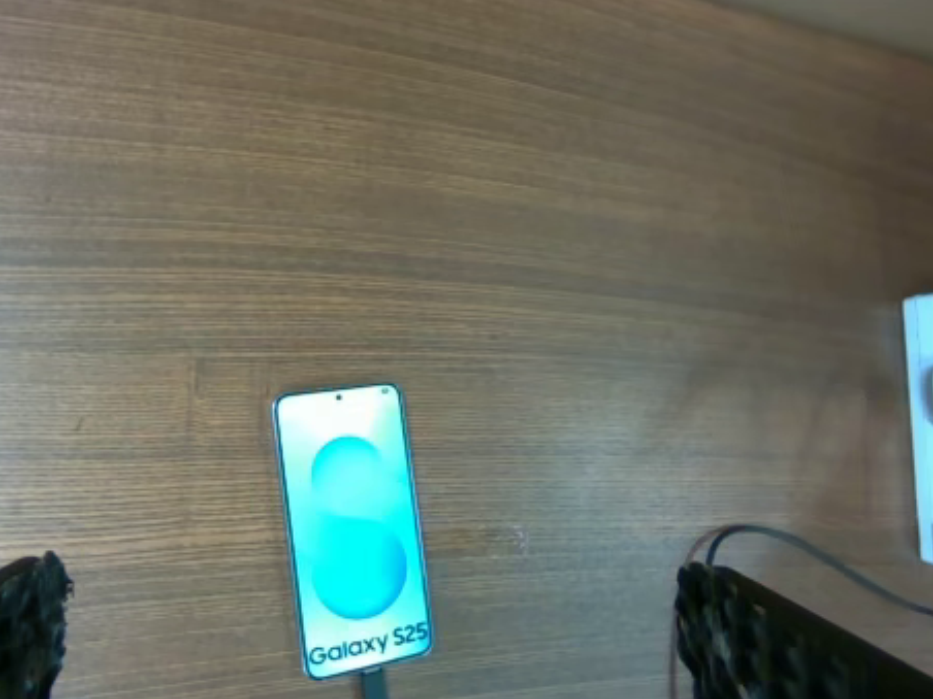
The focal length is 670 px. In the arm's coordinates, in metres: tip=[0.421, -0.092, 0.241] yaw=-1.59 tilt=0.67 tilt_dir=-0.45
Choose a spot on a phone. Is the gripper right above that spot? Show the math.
Phone: at (343, 438)
Spot straight below the gripper: (219, 498)
Offset right in the image ≈ 0.061 m
Offset up in the image ≈ 0.031 m
Image right, in the arm's axes = (cos(yaw), sin(yaw)) = (cos(-1.59), sin(-1.59)) = (-0.019, -1.000)
Image up, in the arm's axes = (-sin(yaw), cos(yaw)) = (1.000, -0.019)
Move = offset right · image right + offset up · image up = 0.061 · (-0.019, -1.000) + 0.031 · (1.000, -0.019) = (0.030, -0.062) m
New position = tip + move = (0.421, -0.092) + (0.030, -0.062) = (0.451, -0.154) m
Distance to move = √(0.030² + (-0.062)²) = 0.069 m
Lined up (within 0.02 m)? 0.069 ≥ 0.02, so no
